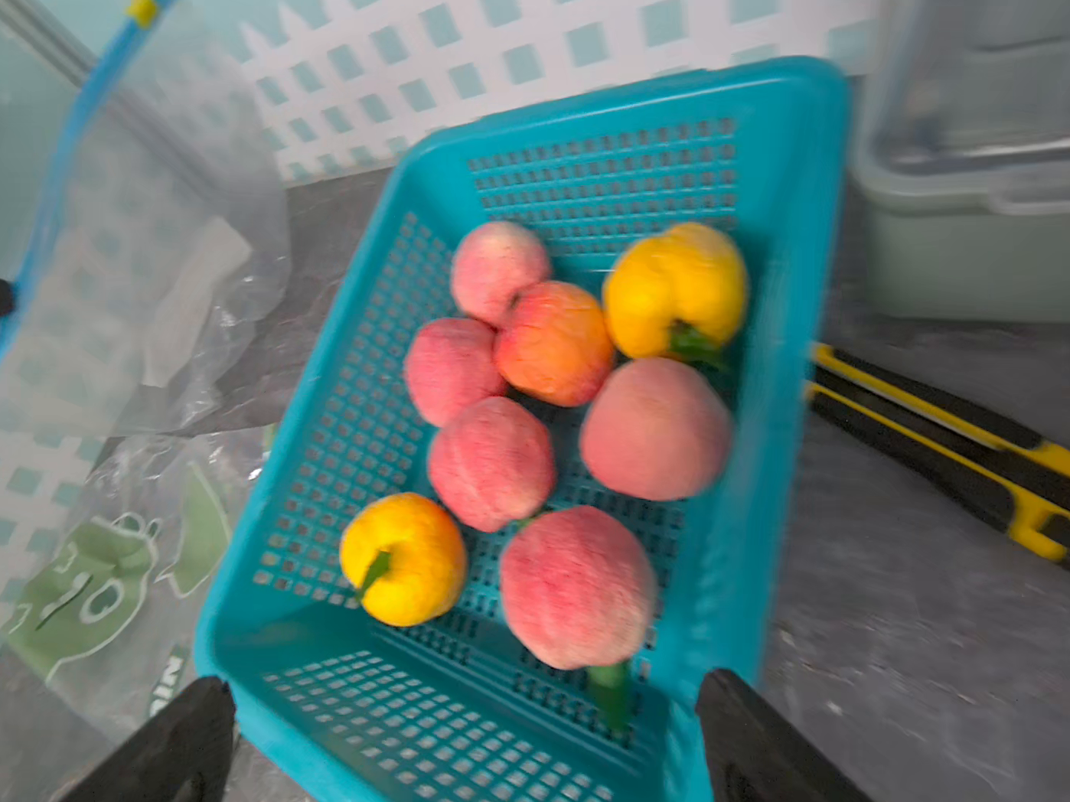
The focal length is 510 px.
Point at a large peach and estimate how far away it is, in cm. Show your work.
Pixel: (578, 582)
Opposite edges: (502, 603), (653, 573)
Size in the image = sqrt((653 - 502)**2 + (603 - 573)**2) = 154 px
True size ~ 7.3 cm
Distance = focal length * true size / size in the image = 510 * 7.3 / 154 = 24.2 cm
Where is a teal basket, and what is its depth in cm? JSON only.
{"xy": [451, 744], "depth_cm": 24.3}
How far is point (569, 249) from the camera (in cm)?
37.3
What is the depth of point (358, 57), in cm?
51.4
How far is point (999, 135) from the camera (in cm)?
17.3
